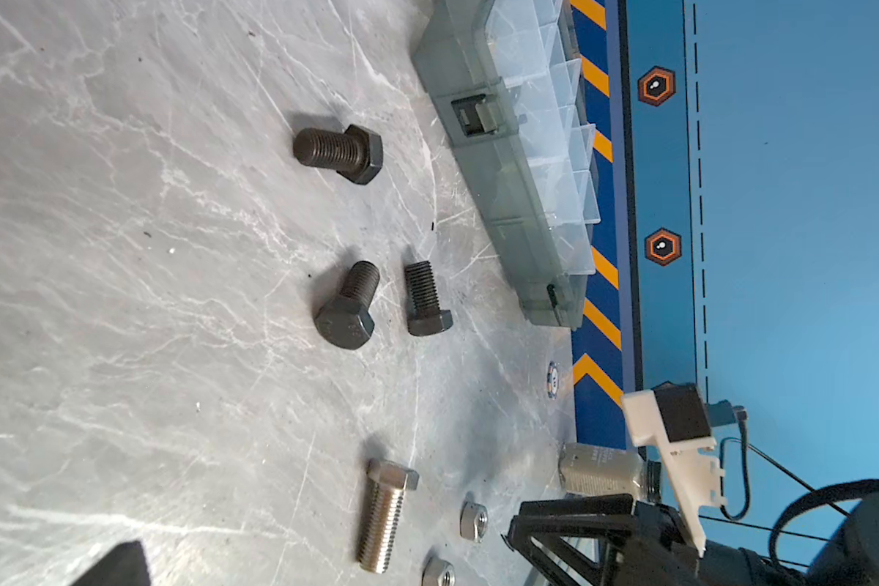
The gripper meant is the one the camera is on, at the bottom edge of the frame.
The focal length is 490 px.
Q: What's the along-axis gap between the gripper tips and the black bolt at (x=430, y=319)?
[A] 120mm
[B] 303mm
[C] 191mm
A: C
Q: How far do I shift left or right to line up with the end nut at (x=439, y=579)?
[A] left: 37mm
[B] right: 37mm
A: B
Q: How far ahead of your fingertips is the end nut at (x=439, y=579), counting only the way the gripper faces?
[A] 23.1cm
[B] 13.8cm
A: B
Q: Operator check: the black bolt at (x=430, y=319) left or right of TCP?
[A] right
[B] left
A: A
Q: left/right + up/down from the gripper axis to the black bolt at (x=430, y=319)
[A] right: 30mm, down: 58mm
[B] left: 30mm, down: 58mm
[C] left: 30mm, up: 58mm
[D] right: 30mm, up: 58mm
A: A
